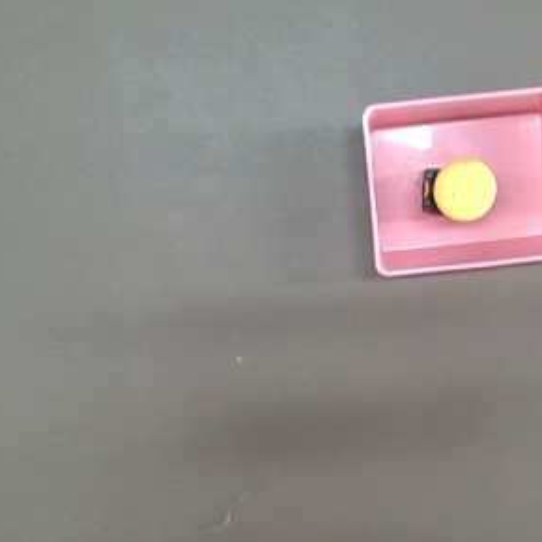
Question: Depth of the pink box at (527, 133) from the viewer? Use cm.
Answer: roughly 52.7 centimeters

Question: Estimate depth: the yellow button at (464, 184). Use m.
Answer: roughly 0.454 meters

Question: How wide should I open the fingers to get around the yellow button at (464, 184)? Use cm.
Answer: roughly 3.9 centimeters

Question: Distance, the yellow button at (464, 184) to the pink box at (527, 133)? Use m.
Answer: roughly 0.110 meters

